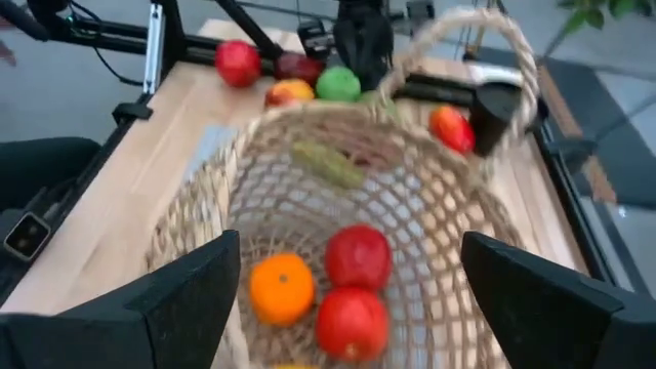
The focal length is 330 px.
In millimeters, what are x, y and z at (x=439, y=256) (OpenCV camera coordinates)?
(130, 81, 380)

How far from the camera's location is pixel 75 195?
455 millimetres

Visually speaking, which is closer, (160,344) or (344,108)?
(160,344)

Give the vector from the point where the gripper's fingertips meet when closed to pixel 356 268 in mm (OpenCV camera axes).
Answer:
(22, 71, 254)

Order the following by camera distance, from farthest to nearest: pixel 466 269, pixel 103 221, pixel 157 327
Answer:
1. pixel 103 221
2. pixel 466 269
3. pixel 157 327

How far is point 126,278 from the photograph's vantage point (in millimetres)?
391

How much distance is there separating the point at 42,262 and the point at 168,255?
0.286 m

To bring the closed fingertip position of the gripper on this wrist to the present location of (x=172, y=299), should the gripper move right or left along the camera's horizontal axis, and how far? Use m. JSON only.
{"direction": "left", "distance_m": 0.041}

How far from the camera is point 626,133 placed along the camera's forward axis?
237.2 centimetres

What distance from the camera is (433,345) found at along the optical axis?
14.21 inches

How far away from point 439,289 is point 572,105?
284.8 cm

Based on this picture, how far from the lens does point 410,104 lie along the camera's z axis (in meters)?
0.669

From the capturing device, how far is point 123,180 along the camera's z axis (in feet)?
1.572

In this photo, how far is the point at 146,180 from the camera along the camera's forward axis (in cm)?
48.4

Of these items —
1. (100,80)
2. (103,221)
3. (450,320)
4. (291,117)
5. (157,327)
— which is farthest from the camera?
(100,80)

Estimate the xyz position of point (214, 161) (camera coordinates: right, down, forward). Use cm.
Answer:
(-7.6, -1.7, 22.8)

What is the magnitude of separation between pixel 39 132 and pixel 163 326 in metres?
2.103

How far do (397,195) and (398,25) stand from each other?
223mm

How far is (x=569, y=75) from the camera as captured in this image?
9.183 feet

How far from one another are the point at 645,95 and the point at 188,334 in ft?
12.703

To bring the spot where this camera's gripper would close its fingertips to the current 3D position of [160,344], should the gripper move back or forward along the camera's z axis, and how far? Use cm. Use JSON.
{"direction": "back", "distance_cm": 4.7}

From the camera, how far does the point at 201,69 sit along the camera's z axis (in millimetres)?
661

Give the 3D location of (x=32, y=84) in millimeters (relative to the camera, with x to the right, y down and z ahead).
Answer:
(-1616, -557, 1819)

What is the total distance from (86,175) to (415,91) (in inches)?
23.34

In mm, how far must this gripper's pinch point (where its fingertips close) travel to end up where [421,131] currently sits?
222

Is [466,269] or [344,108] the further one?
[344,108]

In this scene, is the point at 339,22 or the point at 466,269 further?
the point at 339,22
